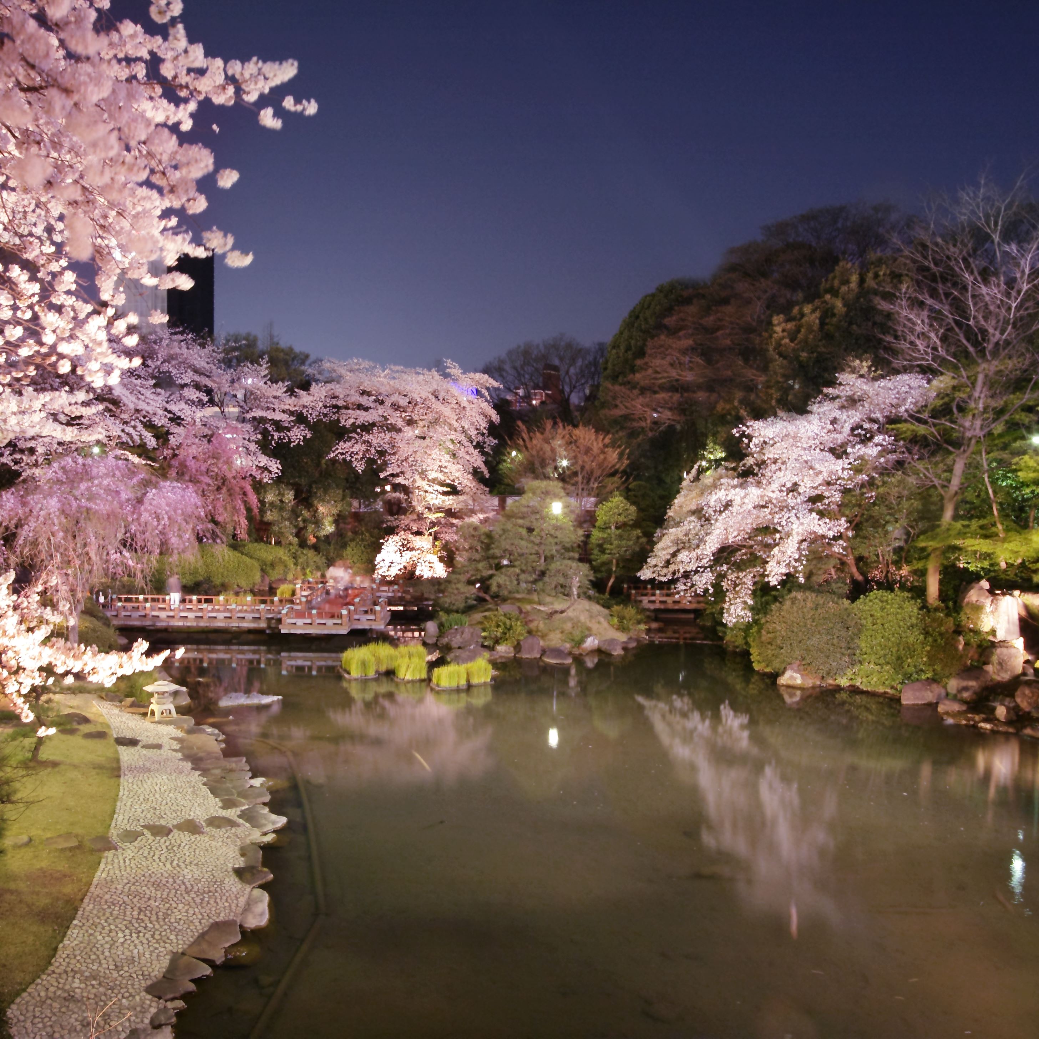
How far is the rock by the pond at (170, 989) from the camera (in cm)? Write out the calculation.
Opposite edges: (146, 986), (194, 992)
Actual size: about 28.1 cm
Size in pixels = sqrt((194 - 146)^2 + (992 - 986)^2) = 48 px
Focal length: about 800 px
Depth = focal length * actual size / size in pixels = 800 * 28.1 / 48 = 468.3 cm
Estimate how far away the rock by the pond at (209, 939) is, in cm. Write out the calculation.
Opposite edges: (235, 920), (197, 958)
Actual size: about 35.0 cm
Size in pixels = sqrt((235 - 197)^2 + (958 - 920)^2) = 54 px
Depth = focal length * actual size / size in pixels = 800 * 35.0 / 54 = 518.5 cm
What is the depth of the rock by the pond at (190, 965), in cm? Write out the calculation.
Opposite edges: (164, 971), (212, 972)
Actual size: about 29.4 cm
Size in pixels = sqrt((212 - 164)^2 + (972 - 971)^2) = 48 px
Depth = focal length * actual size / size in pixels = 800 * 29.4 / 48 = 490.0 cm
